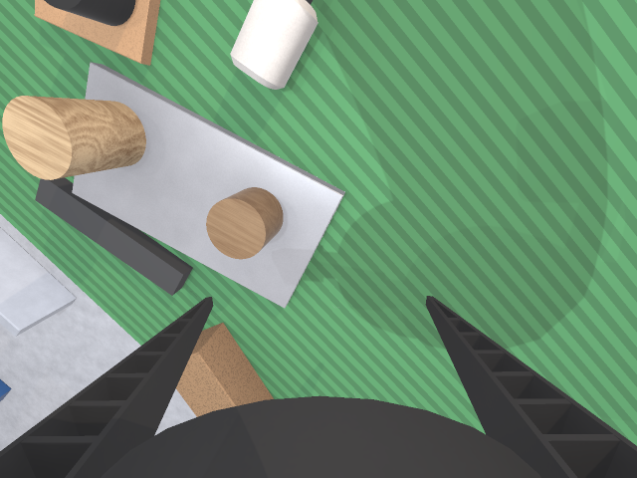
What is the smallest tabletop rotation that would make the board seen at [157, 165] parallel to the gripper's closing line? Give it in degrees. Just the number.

26

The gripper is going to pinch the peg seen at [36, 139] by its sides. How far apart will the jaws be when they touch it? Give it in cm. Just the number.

4

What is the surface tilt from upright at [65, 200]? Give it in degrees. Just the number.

90

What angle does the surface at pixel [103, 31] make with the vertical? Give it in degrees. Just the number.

90

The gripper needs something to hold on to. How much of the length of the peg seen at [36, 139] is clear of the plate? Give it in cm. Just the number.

5

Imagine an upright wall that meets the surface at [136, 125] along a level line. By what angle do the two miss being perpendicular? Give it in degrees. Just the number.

89

